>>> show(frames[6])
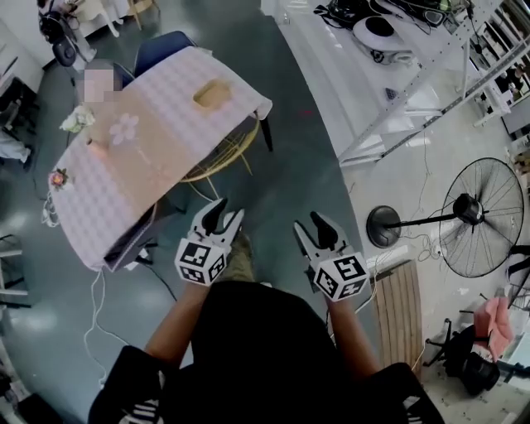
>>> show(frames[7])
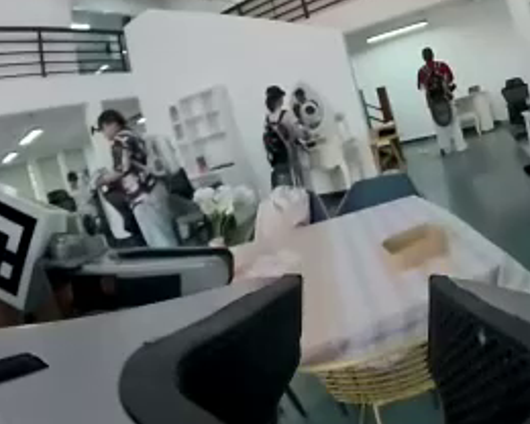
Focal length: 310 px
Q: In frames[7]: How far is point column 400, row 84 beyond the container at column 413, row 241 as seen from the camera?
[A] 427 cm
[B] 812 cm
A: A
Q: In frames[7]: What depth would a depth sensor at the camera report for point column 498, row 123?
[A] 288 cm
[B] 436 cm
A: B
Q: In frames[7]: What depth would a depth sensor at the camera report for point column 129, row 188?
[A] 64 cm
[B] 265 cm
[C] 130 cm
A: B
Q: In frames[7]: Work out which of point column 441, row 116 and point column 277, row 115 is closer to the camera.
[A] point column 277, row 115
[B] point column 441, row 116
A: A
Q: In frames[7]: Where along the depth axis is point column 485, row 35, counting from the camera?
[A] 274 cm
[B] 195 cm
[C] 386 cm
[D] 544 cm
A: C
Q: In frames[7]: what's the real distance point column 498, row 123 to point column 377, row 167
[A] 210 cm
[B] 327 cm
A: B
